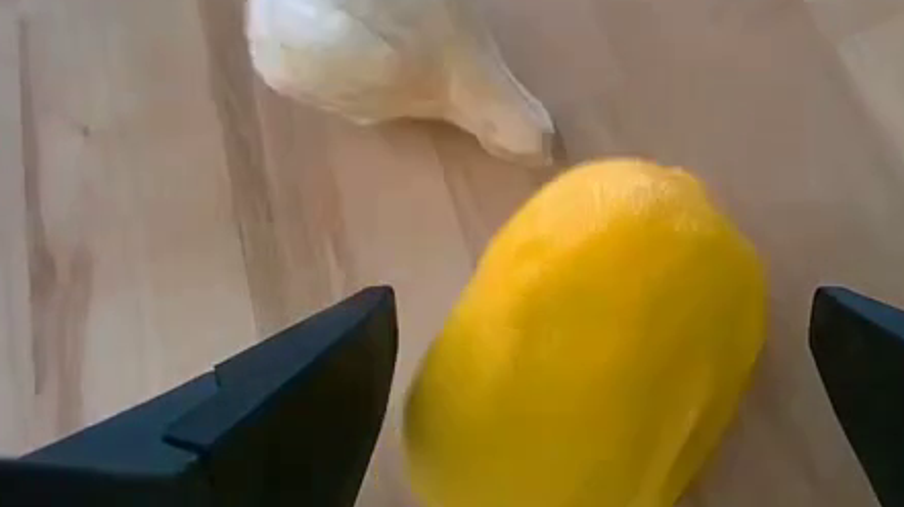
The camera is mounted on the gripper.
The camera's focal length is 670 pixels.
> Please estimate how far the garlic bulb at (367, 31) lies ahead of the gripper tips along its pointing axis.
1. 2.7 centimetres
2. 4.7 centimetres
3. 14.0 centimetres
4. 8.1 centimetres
1
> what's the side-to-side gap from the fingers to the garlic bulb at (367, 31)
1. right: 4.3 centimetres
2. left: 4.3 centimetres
2
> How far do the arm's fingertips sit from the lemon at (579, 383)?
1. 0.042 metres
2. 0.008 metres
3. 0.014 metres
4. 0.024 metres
4
